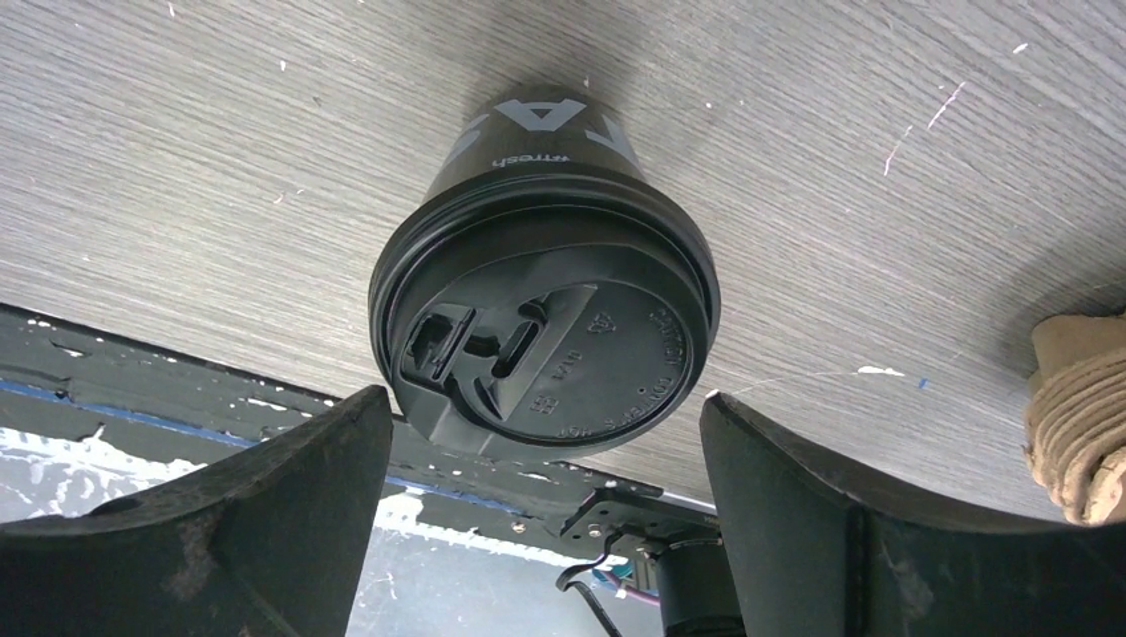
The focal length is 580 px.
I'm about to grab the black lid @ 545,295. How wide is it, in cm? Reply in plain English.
It's about 8.3 cm across.

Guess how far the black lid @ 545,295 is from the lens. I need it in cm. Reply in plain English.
Somewhere near 12.8 cm.

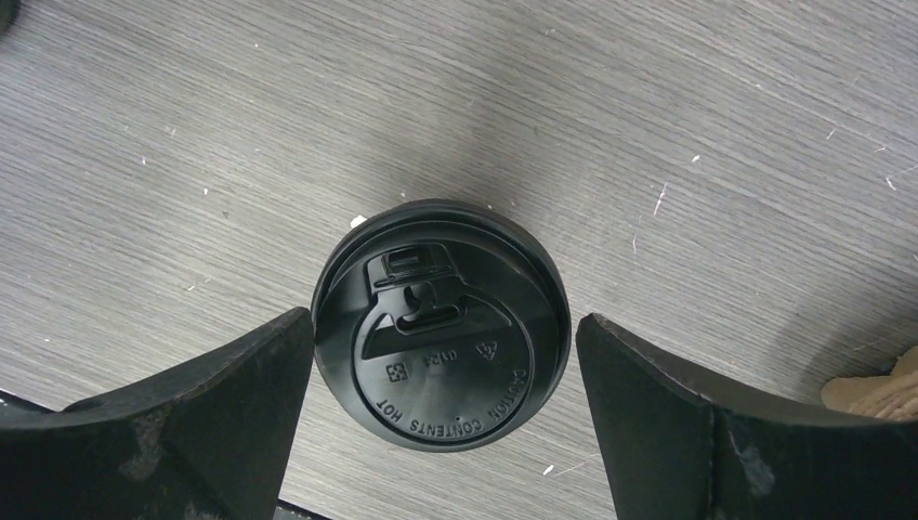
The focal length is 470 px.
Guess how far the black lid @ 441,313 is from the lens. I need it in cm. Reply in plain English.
Somewhere near 14.6 cm.

